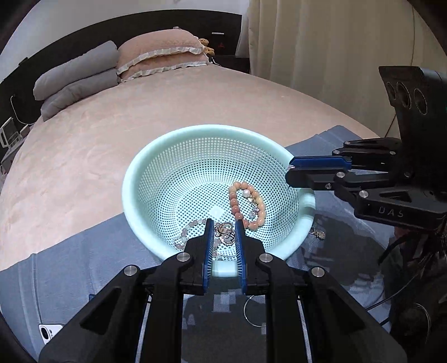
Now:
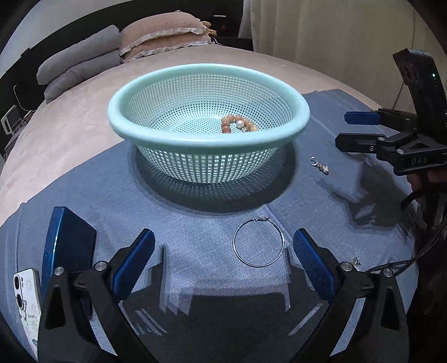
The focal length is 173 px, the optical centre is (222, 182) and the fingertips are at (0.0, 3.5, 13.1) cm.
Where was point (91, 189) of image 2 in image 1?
[109, 258]
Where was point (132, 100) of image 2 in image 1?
[142, 175]
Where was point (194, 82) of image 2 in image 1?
[201, 145]
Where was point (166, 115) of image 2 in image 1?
[174, 179]
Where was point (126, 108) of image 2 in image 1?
[137, 189]
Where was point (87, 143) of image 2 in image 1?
[93, 200]
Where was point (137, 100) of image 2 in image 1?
[147, 172]
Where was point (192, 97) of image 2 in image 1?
[198, 156]
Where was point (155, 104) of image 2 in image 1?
[163, 169]
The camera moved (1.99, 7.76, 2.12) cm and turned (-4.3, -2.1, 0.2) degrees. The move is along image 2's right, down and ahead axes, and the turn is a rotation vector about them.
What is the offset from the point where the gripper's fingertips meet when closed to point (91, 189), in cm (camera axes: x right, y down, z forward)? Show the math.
Match in image 1: (109, 258)
Lens distortion: too large to triangulate
Estimated depth ≈ 16.3 cm
Right of the camera ≈ -15.7 cm
Down from the camera ≈ 0.9 cm
From the fingertips = (right, down, depth) − fingertips = (-15.7, 0.9, 16.3) − (0.0, 3.5, 13.1) = (-15.7, -2.6, 3.2) cm
Between the fingers? no
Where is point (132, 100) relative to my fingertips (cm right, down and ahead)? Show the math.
Match in image 1: (142, 175)
Lens distortion: too large to triangulate
Estimated depth ≈ 16.1 cm
Right of the camera ≈ -10.3 cm
Down from the camera ≈ -9.3 cm
From the fingertips = (right, down, depth) − fingertips = (-10.3, -9.3, 16.1) − (0.0, 3.5, 13.1) = (-10.3, -12.8, 3.0) cm
Between the fingers? no
